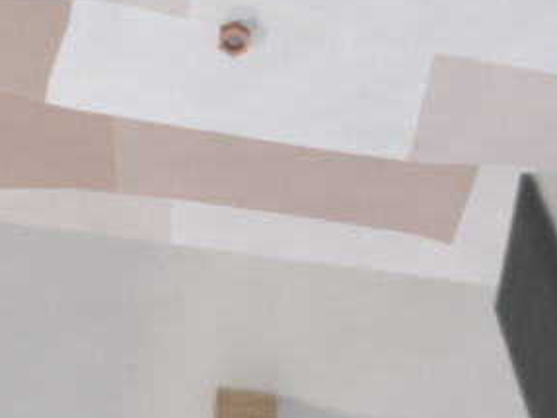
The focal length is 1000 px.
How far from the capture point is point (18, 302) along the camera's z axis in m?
1.72

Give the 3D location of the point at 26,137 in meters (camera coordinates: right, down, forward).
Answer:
(-0.118, -0.034, 0.461)

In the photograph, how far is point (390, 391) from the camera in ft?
6.11

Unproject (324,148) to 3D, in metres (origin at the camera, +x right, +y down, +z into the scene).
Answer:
(0.021, -0.028, 0.468)

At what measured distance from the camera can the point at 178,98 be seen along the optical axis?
17.71 inches

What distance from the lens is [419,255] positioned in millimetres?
509

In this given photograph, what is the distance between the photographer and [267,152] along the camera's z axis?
1.539 ft

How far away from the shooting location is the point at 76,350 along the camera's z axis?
1.79 metres

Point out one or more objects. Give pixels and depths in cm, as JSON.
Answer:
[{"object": "nut", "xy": [226, 45], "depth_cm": 43.0}]

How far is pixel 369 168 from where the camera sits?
1.560 ft

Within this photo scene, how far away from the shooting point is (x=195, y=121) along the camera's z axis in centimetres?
45.8
